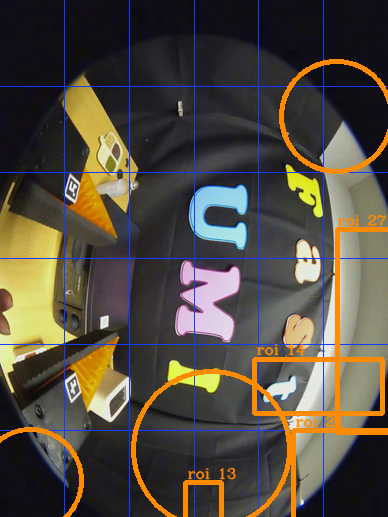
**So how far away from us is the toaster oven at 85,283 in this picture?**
283 millimetres.

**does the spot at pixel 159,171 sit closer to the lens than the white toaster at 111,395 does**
No.

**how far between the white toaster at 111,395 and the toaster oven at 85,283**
392 millimetres.

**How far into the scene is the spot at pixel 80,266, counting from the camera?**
294 millimetres.

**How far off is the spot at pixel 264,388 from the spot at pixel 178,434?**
671 millimetres.

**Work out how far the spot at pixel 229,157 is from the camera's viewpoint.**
835 millimetres.

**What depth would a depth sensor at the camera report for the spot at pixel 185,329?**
774 millimetres.

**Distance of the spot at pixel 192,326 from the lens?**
775 millimetres.

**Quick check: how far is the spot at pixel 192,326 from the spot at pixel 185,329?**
37 millimetres.

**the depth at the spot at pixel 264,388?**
755 millimetres.

